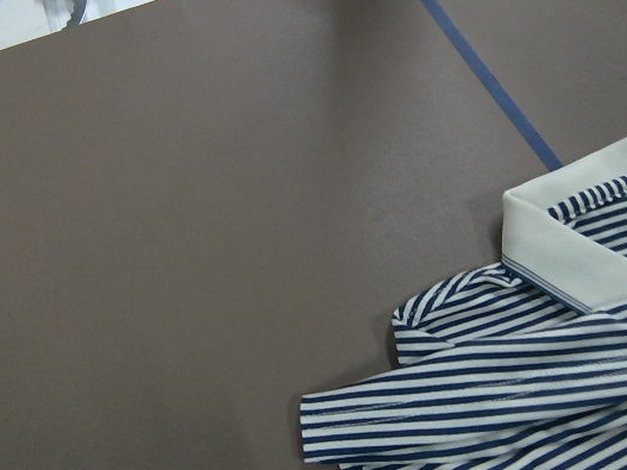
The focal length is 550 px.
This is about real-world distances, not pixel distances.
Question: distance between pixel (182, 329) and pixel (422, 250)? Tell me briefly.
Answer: It comes to 0.137 metres.

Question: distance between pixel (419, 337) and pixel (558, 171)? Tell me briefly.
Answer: It comes to 0.130 metres.

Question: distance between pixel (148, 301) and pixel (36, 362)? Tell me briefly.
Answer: It comes to 0.063 metres.

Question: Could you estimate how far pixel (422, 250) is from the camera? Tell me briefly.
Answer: Somewhere near 0.309 metres.

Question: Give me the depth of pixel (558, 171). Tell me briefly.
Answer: Looks like 0.322 metres.

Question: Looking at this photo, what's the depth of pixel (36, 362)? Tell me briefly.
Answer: It's about 0.279 metres away.

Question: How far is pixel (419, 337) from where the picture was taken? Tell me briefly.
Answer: About 0.280 metres.

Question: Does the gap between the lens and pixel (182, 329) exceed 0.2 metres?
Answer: yes

